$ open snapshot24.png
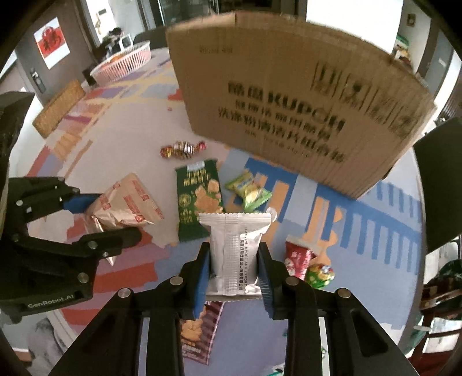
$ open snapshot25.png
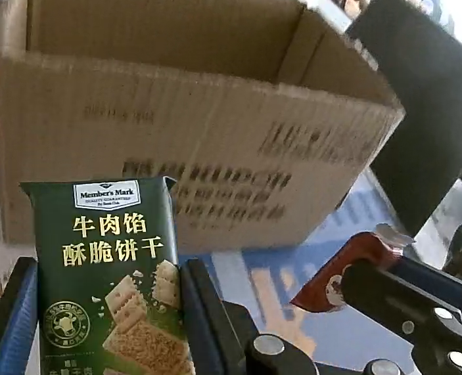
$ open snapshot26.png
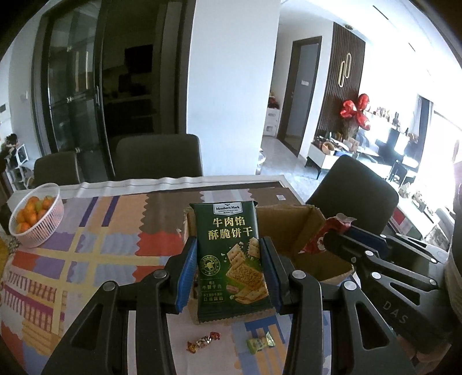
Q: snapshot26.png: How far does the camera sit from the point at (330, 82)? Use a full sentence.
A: The point at (330, 82) has a depth from the camera of 172.0 centimeters.
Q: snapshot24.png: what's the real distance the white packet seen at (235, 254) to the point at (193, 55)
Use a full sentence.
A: In the real scene, the white packet seen at (235, 254) and the point at (193, 55) are separated by 16.3 centimeters, point to point.
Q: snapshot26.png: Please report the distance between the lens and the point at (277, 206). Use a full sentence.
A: The z-distance from the camera to the point at (277, 206) is 29.2 centimeters.
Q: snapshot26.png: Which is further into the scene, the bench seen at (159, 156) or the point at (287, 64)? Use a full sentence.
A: From the camera's viewpoint, the farther of the bench seen at (159, 156) and the point at (287, 64) is the point at (287, 64).
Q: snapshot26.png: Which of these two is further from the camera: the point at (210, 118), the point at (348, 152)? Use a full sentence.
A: Between the point at (210, 118) and the point at (348, 152), the object deeper in the scene is the point at (348, 152).
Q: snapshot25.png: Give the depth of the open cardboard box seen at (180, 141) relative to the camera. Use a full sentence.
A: Relative to the camera, the open cardboard box seen at (180, 141) sits at a depth of 20.0 centimeters.
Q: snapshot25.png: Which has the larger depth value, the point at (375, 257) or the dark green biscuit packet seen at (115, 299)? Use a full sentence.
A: Between the dark green biscuit packet seen at (115, 299) and the point at (375, 257), the one that lies farther from the camera is the point at (375, 257).
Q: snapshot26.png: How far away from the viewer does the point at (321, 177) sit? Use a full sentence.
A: Along the camera's viewing axis, the point at (321, 177) is 230.7 centimeters out.
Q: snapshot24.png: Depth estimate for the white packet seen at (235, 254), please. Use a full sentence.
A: The white packet seen at (235, 254) sits 10.2 centimeters from the camera.
